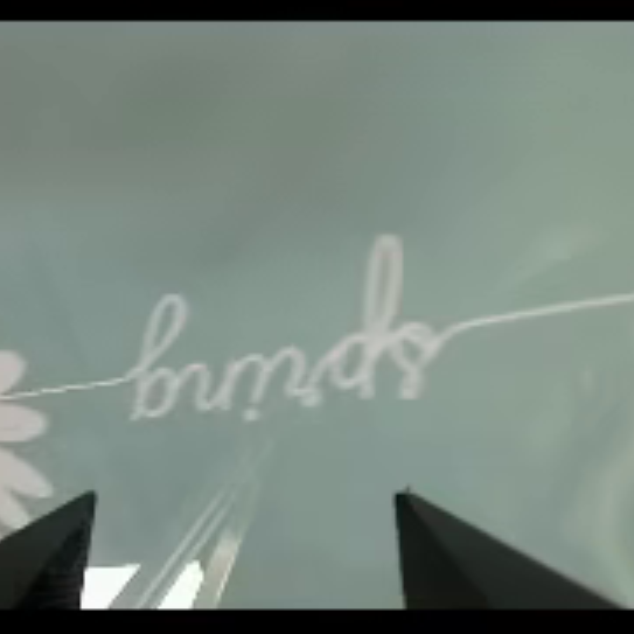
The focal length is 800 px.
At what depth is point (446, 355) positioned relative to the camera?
0.234m

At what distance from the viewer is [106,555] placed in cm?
28.8

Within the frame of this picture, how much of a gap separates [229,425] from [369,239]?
7.7cm

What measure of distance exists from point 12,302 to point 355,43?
0.140 m

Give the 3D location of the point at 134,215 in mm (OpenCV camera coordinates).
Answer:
(-56, -31, 244)

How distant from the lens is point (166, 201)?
0.240m

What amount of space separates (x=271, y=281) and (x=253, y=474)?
67 millimetres

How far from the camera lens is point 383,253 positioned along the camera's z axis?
0.750 feet

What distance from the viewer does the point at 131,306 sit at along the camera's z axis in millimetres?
254

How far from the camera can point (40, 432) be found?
10.91 inches

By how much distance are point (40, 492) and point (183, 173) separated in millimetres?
133

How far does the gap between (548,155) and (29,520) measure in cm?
21.7

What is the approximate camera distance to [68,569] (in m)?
0.165

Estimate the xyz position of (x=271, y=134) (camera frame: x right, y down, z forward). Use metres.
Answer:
(-0.013, -0.051, 0.226)

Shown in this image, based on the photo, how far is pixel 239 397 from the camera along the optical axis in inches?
9.99

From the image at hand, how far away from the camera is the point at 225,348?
0.819 feet

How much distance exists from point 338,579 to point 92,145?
0.528 feet

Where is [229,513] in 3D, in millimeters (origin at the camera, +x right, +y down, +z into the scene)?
(-30, 67, 269)
